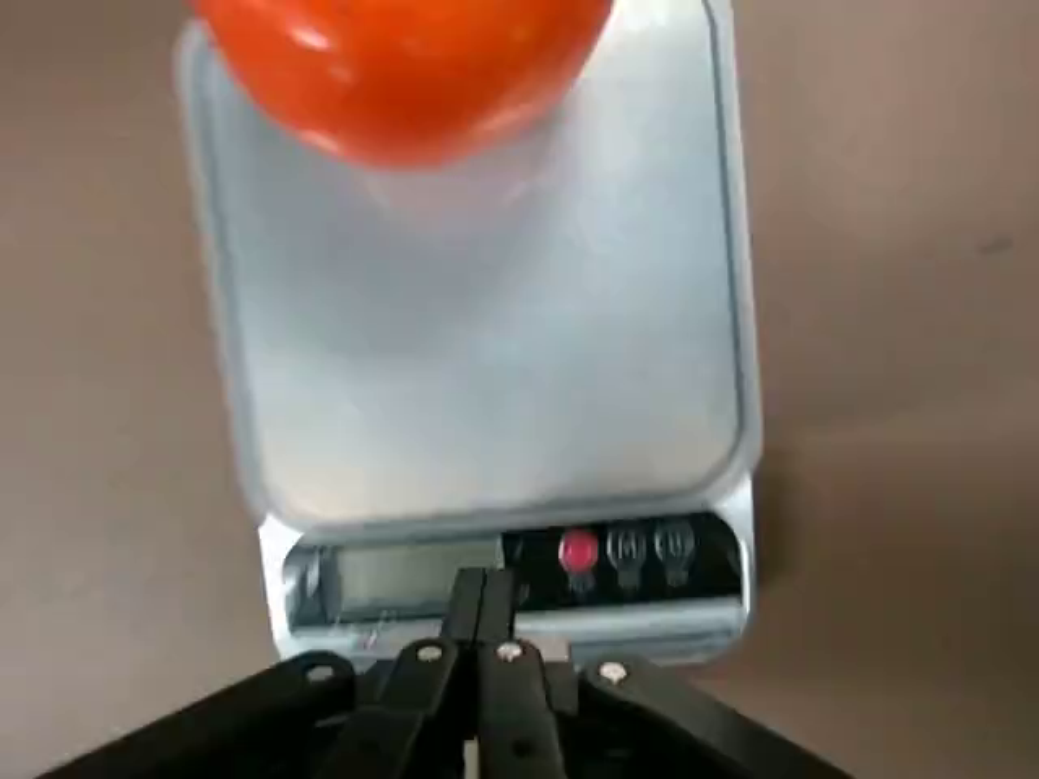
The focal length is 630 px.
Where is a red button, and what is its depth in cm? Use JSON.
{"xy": [578, 547], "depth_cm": 19.0}
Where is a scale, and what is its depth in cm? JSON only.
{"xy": [489, 357], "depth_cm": 17.0}
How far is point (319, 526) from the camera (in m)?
0.175
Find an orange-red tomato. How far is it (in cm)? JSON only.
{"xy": [383, 81], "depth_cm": 10.7}
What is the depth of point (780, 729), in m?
0.218
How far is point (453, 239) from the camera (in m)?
0.167
